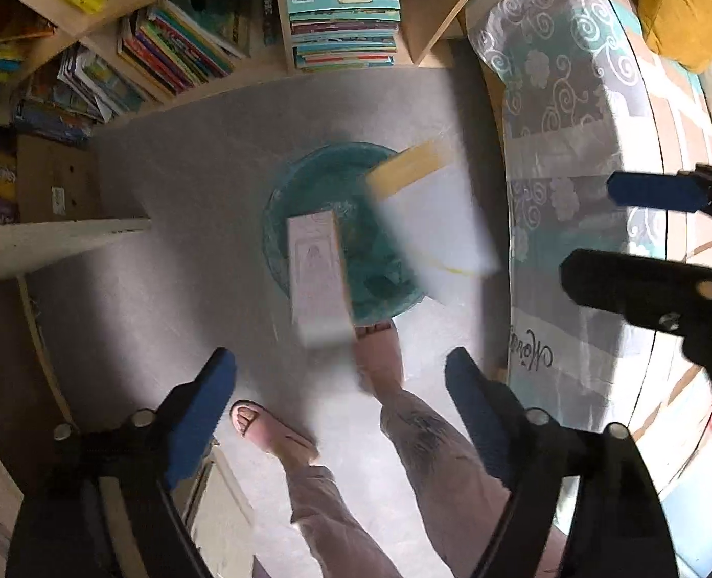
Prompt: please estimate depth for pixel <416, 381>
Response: About 30.4 in

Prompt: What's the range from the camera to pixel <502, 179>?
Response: About 27.6 in

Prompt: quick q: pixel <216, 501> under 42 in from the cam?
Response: Yes

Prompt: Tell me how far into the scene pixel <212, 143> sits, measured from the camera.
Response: About 23.4 in

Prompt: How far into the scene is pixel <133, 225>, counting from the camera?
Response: About 20.9 in

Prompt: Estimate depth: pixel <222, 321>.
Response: About 26.5 in

